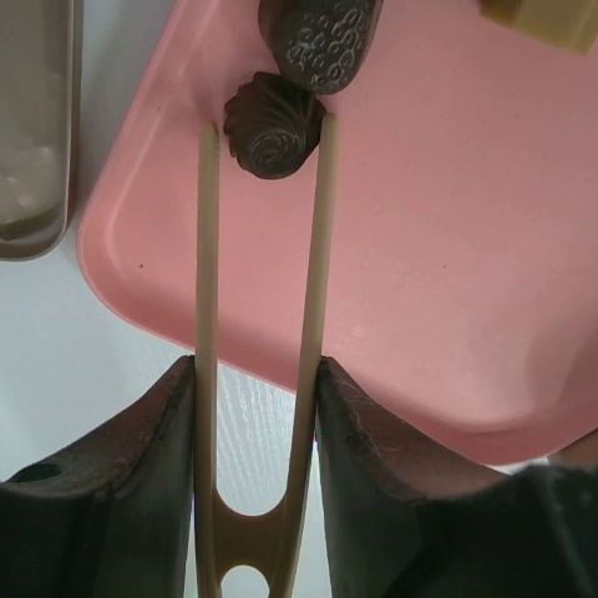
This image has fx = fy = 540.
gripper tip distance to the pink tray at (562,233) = 11.4 centimeters.
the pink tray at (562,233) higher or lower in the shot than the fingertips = Higher.
